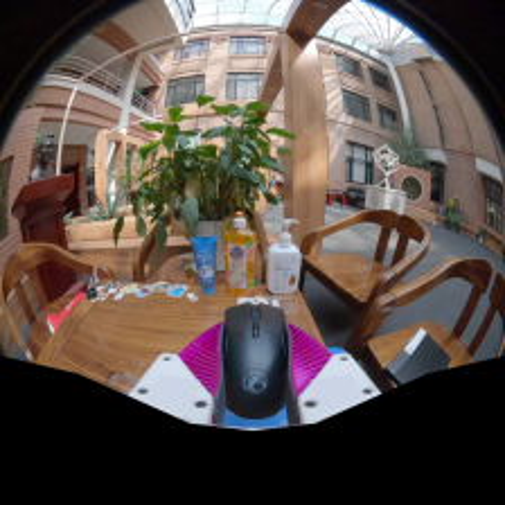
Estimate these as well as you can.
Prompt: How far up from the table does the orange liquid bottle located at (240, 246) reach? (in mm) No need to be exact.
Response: Its top is 193 mm up.

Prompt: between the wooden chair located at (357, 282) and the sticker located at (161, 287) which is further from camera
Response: The wooden chair is more distant.

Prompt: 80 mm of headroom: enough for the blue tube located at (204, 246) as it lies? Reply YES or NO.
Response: NO

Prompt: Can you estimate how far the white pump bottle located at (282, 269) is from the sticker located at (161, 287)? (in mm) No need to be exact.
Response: Straight line: 363 mm.

